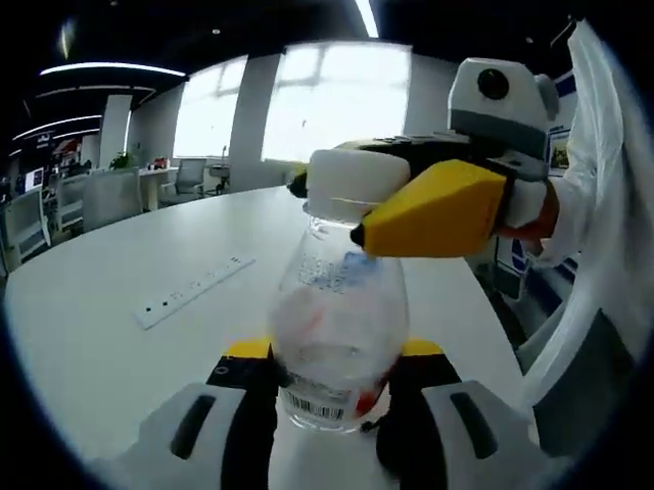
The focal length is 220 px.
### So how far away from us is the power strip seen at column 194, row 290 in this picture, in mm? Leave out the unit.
313

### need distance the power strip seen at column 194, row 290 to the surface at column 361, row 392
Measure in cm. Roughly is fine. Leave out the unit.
35

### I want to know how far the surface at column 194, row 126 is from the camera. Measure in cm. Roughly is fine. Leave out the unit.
287

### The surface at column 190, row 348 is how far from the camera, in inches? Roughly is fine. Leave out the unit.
8

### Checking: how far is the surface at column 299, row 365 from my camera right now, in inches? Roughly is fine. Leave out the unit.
3

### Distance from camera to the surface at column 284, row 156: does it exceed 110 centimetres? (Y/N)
Y.

